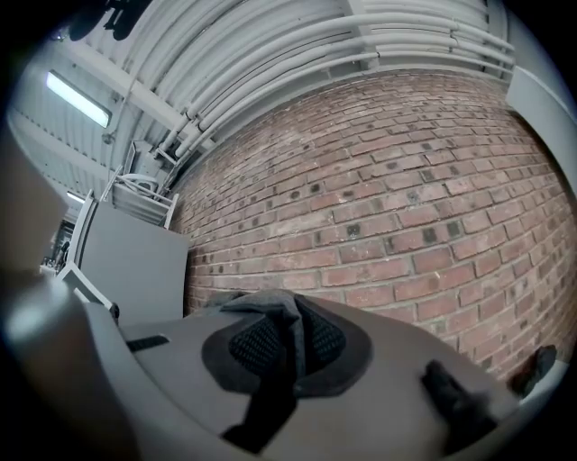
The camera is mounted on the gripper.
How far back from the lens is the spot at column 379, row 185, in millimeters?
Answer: Roughly 361 millimeters.
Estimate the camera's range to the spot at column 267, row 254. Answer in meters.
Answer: I'd say 0.469 meters.
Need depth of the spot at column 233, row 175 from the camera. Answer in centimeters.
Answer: Looks like 76.9 centimeters.
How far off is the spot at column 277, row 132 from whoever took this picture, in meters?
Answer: Around 0.712 meters.
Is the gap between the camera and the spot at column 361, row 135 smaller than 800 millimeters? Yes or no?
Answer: Yes.
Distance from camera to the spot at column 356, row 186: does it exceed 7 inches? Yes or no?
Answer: Yes.
